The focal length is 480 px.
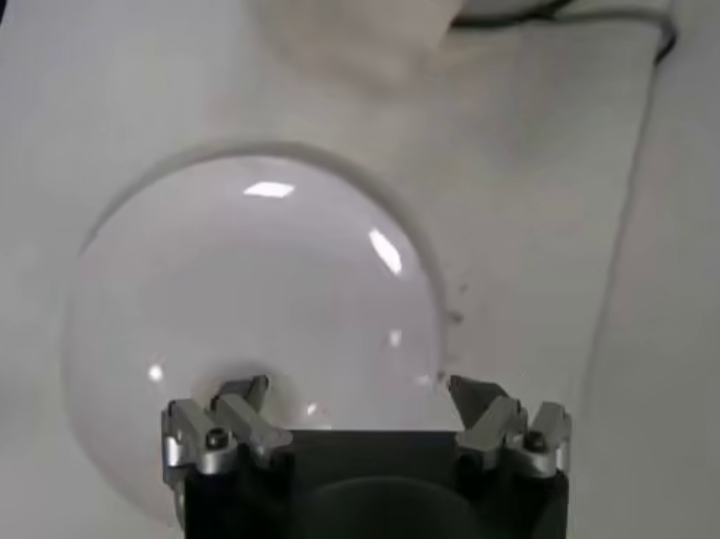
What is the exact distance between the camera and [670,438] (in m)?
0.399

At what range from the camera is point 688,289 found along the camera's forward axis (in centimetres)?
41.8

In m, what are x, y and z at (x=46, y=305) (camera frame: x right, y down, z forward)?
(-0.257, 0.029, 0.379)

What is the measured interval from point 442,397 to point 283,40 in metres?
0.346

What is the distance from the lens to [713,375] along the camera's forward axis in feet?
1.300

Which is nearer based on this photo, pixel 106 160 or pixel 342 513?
pixel 342 513

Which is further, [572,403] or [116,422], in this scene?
[572,403]

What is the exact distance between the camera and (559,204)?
47.4cm

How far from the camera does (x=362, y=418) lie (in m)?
0.423

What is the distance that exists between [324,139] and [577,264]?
27.1 centimetres

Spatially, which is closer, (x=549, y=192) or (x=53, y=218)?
(x=53, y=218)

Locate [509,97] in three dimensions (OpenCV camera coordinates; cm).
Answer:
(14.2, -16.5, 46.6)

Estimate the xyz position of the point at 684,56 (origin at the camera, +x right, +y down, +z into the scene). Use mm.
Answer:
(314, -207, 479)

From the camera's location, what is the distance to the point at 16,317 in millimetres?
374

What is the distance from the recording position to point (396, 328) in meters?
0.426

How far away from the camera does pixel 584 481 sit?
0.460 meters

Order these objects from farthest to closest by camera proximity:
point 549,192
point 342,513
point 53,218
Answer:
point 549,192
point 53,218
point 342,513

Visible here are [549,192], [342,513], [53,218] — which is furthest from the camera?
[549,192]

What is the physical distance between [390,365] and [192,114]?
27.7cm

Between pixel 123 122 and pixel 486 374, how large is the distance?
1.285 ft

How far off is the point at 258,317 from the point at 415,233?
159 millimetres

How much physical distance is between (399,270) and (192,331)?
186 millimetres

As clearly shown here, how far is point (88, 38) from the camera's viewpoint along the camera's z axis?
39.2 centimetres
